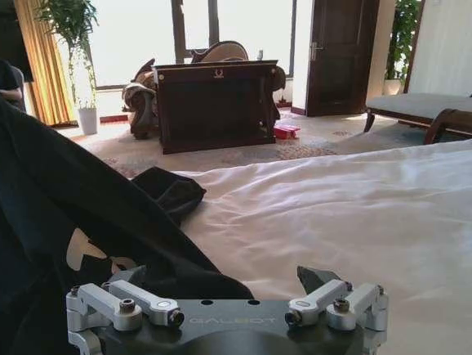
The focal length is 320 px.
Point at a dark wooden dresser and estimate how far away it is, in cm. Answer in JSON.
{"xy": [215, 105], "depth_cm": 316.8}
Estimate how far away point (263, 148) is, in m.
3.153
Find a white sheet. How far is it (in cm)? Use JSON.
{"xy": [380, 217], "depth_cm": 40.5}
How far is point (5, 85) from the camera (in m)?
2.628
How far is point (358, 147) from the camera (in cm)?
301.7
